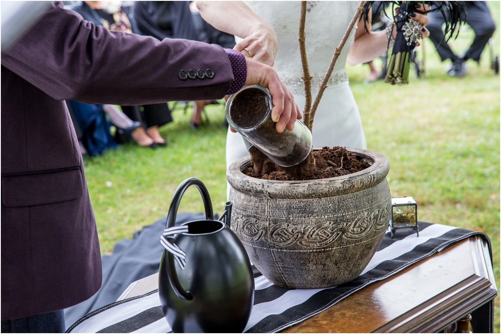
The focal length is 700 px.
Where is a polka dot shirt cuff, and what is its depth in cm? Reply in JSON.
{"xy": [237, 70], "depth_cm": 142.0}
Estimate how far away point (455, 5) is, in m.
2.083
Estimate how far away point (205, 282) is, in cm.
135.3
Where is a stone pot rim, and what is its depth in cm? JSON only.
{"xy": [310, 185], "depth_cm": 150.8}
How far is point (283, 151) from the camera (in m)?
1.527
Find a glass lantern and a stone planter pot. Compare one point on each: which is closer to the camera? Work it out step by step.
Glass lantern: at (403, 214), depth ≈ 193.1 cm
Stone planter pot: at (312, 223), depth ≈ 151.1 cm
Comparison: 151.1 < 193.1
Closer: stone planter pot
